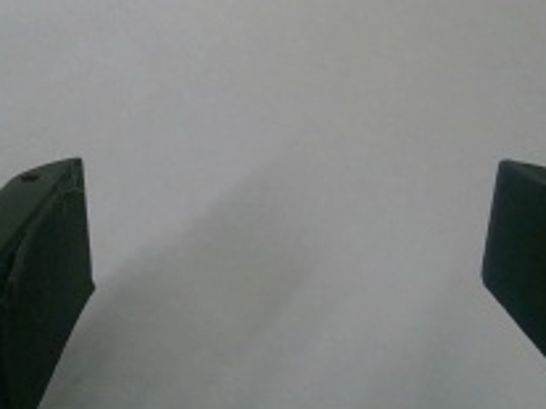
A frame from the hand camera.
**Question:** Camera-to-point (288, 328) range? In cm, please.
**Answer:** 13.8 cm

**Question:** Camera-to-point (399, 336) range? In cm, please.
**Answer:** 14.8 cm

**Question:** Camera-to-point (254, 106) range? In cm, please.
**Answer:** 16.8 cm

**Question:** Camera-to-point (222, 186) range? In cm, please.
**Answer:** 15.0 cm

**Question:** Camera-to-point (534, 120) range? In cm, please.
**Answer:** 21.1 cm

